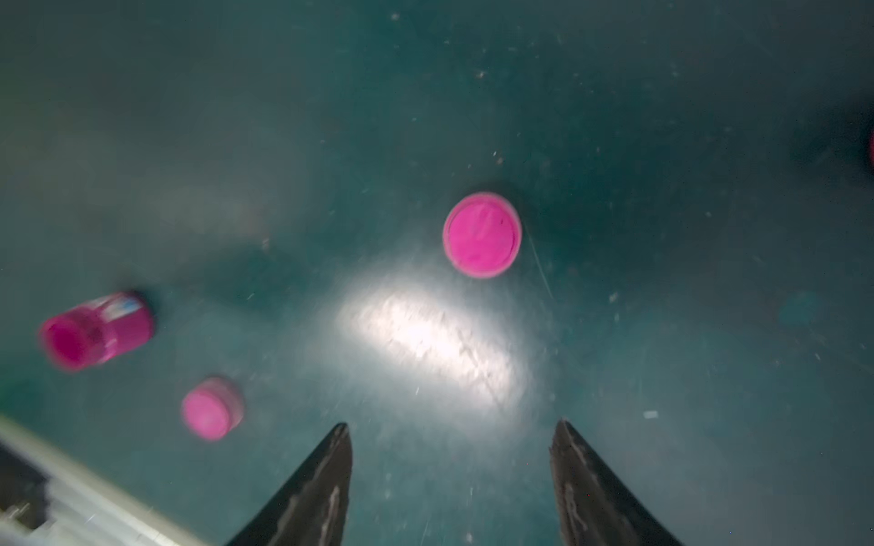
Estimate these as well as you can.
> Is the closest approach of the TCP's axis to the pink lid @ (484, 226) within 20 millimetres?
no
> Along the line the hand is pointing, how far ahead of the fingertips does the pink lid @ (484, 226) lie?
about 5.8 centimetres
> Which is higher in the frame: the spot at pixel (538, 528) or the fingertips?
the fingertips
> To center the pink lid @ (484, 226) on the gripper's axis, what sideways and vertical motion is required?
right: 1.5 centimetres; up: 4.5 centimetres
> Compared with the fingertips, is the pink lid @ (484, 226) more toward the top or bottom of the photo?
top
